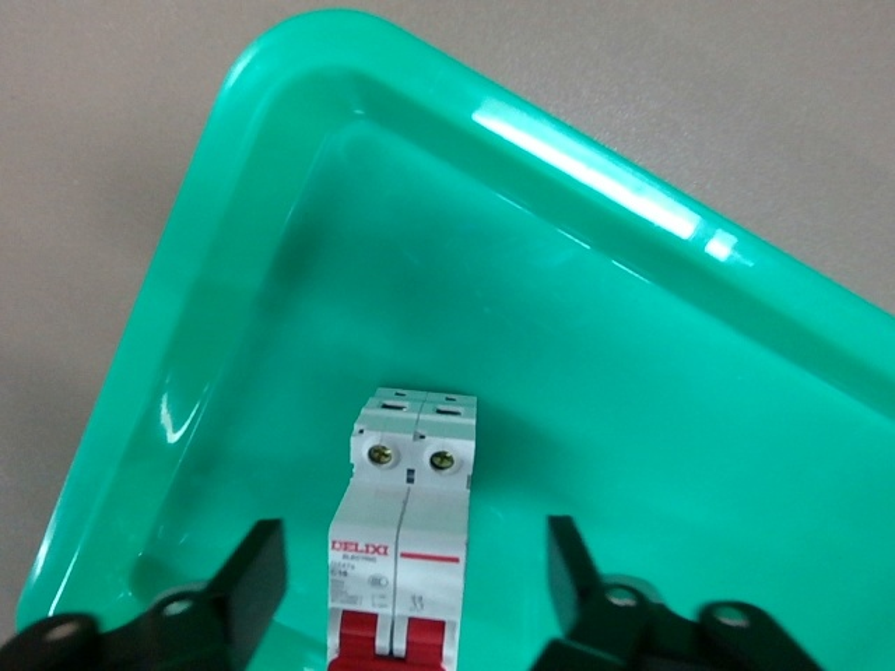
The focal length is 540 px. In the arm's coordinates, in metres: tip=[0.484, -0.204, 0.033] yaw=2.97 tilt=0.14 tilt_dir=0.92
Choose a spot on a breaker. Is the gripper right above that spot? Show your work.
Breaker: pixel (406, 547)
Where the gripper would land: (415, 534)
Error right in the image ≈ 0.001 m
Error up in the image ≈ 0.012 m, after correcting for the viewing angle (in raw pixels, the point is below the landing spot)
Image right, in the arm's axes = (cos(yaw), sin(yaw)) = (cos(2.97), sin(2.97)) = (-0.985, 0.171)
Image up, in the arm's axes = (-sin(yaw), cos(yaw)) = (-0.171, -0.985)
Move = error right · image right + error up · image up = 0.001 · (-0.985, 0.171) + 0.012 · (-0.171, -0.985) = (-0.003, -0.012) m
Goal = tip + move = (0.484, -0.204) + (-0.003, -0.012) = (0.481, -0.216) m
Distance to move = √((-0.003)² + (-0.012)²) = 0.012 m
Lined up (within 0.02 m)? 0.012 < 0.02, so yes
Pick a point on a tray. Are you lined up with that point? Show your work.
Tray: pixel (629, 364)
Where the gripper would land: (415, 534)
Error right in the image ≈ 0.072 m
Error up in the image ≈ 0.044 m
Image right, in the arm's axes = (cos(yaw), sin(yaw)) = (cos(2.97), sin(2.97)) = (-0.985, 0.171)
Image up, in the arm's axes = (-sin(yaw), cos(yaw)) = (-0.171, -0.985)
Move = error right · image right + error up · image up = 0.072 · (-0.985, 0.171) + 0.044 · (-0.171, -0.985) = (-0.078, -0.031) m
Goal = tip + move = (0.484, -0.204) + (-0.078, -0.031) = (0.406, -0.235) m
Distance to move = √((-0.078)² + (-0.031)²) = 0.084 m
Lined up (within 0.02 m)? 0.084 ≥ 0.02, so no
